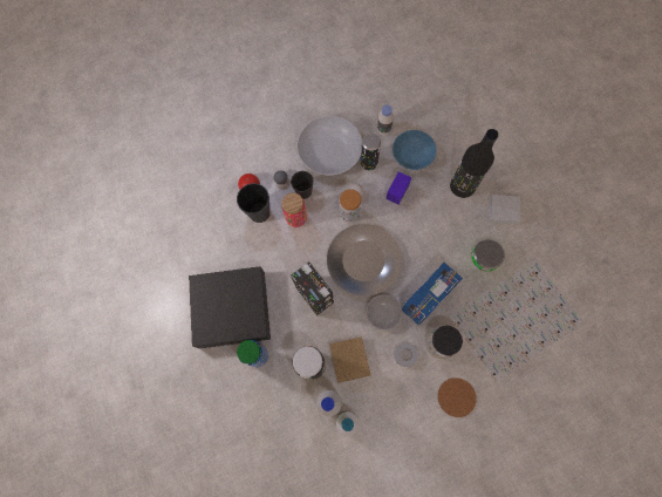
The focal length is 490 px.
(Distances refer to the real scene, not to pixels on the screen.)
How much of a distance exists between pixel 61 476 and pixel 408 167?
1.272 metres

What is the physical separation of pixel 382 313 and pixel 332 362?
0.193m

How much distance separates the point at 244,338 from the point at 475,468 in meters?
0.675

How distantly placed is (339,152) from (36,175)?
94.3cm

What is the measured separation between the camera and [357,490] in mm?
1228

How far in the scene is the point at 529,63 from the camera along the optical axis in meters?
1.568

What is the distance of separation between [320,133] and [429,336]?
2.275ft

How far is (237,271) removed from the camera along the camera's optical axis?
1329 mm

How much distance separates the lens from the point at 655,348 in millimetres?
1308

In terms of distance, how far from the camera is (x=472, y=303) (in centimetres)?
135.5

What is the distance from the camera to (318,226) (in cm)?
143.2

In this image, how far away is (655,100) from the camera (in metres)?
1.519

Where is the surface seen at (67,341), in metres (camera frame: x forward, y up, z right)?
(1.355, -0.262, -0.741)

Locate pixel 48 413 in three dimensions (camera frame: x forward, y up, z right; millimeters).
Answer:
(1301, -445, -763)

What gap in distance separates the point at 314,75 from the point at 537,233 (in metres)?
0.842

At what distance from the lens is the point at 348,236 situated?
140.8cm

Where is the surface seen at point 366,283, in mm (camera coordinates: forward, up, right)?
(1373, -97, 99)

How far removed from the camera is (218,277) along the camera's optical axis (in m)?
1.325
